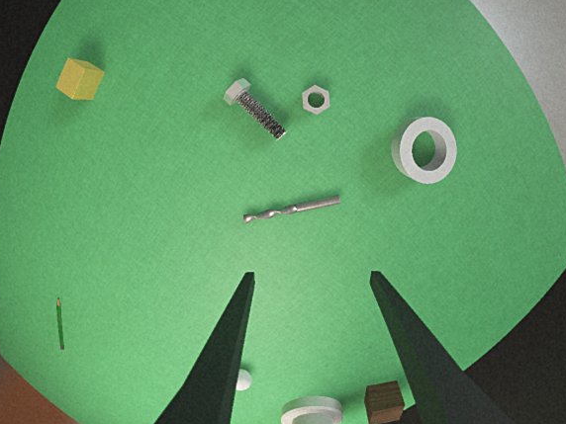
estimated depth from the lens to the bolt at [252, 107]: 7.1 inches.
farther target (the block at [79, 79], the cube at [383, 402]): The cube.
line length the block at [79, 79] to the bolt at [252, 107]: 6.0 inches.
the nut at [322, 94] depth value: 7.1 inches.
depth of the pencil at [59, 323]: 11.0 inches.
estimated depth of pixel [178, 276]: 9.6 inches.
